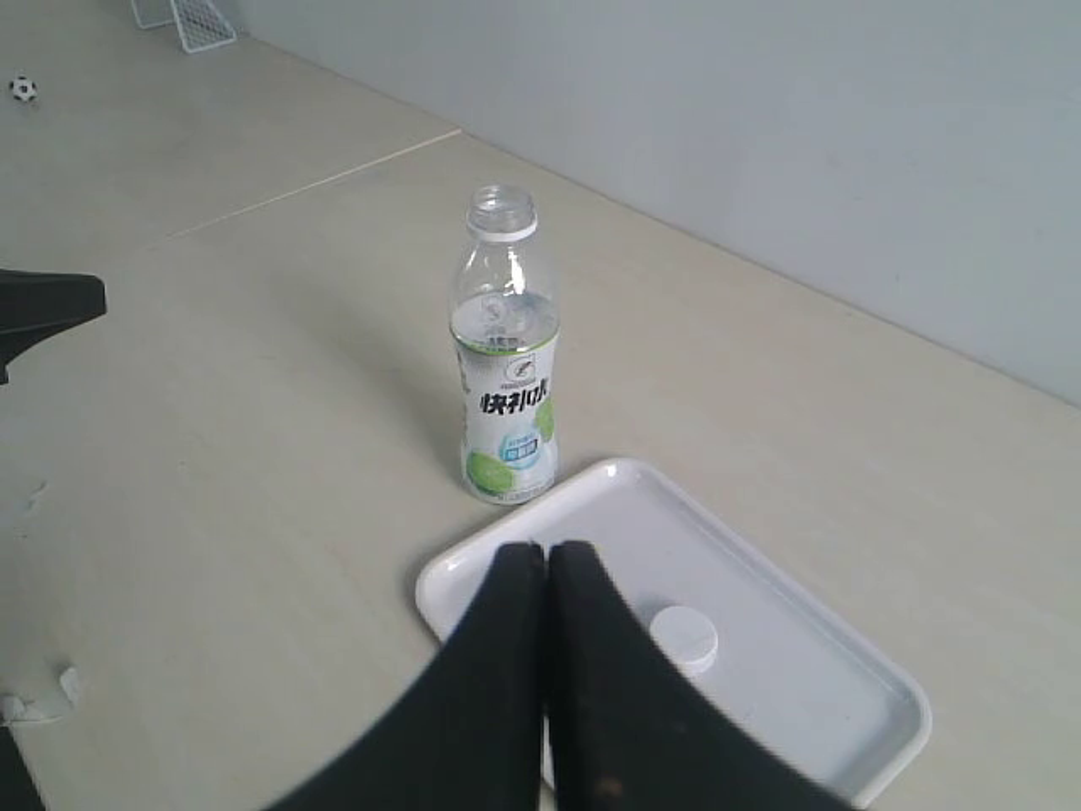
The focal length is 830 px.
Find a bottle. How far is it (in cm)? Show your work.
Pixel: (504, 316)
Endpoints: (456, 344), (554, 344)
Apparent span = 554 − 456 = 98 px
True span ≈ 5.5 cm
Distance = focal length × true span / apparent span = 830 × 5.5 / 98 = 46.6 cm
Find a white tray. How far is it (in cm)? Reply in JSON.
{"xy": [794, 674], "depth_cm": 47.0}
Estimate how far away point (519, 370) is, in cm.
47.4
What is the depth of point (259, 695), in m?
0.47
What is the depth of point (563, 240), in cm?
83.4
